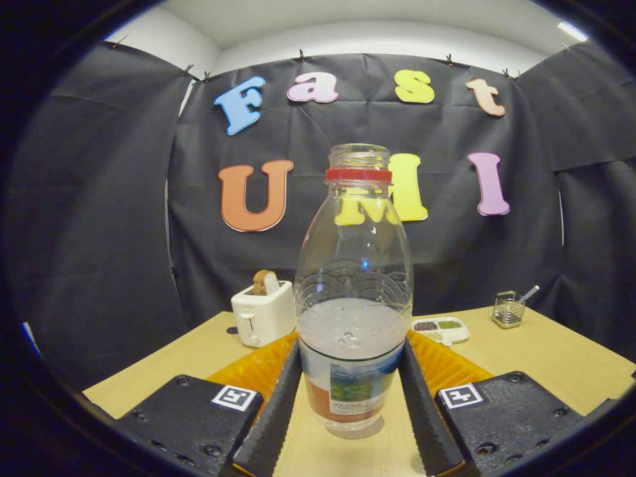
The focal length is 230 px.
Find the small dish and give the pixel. (441,328)
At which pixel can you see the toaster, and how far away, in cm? (263,314), 53 cm
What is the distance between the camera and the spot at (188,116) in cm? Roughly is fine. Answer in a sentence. I'd say 87 cm.
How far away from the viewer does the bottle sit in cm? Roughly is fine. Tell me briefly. 9 cm.
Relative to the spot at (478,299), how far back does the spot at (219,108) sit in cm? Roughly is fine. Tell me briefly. Just about 16 cm.
